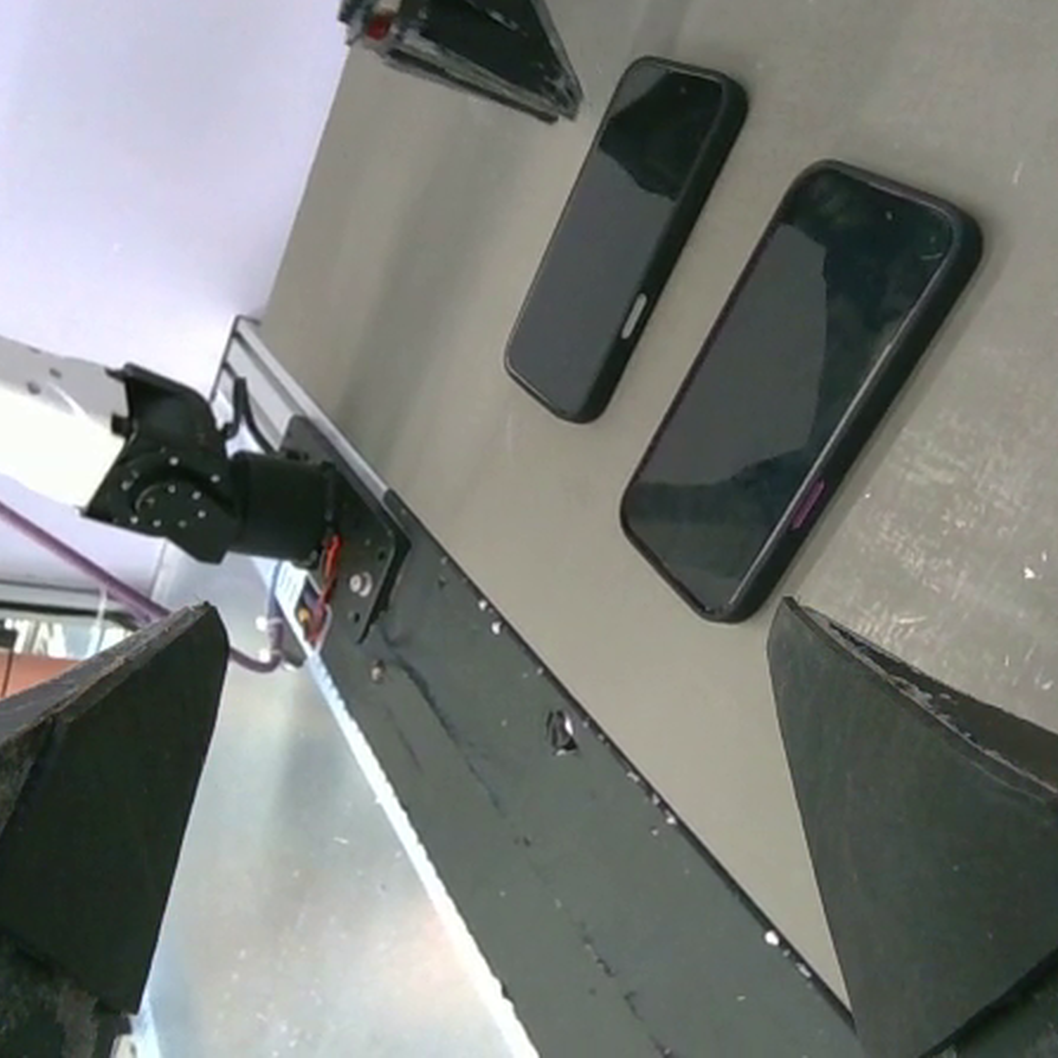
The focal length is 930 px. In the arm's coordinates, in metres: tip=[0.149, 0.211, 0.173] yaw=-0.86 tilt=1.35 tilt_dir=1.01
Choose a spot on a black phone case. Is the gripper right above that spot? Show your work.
Black phone case: pixel (734, 98)
Going straight down, the gripper lands at: (997, 696)
Offset right in the picture ≈ -0.054 m
Offset up in the picture ≈ 0.229 m
Picture right, in the arm's axes = (cos(yaw), sin(yaw)) = (cos(-0.86), sin(-0.86)) = (0.652, -0.758)
Picture up, in the arm's axes = (-sin(yaw), cos(yaw)) = (0.758, 0.652)
Move = offset right * picture right + offset up * picture up = -0.054 * (0.652, -0.758) + 0.229 * (0.758, 0.652) = (0.138, 0.190) m
Target = tip + move = (0.149, 0.211) + (0.138, 0.190) = (0.287, 0.401) m
Distance to move = sqrt(0.138^2 + 0.190^2) = 0.235 m
Lined up (within 0.02 m)? 0.235 >= 0.02, so no
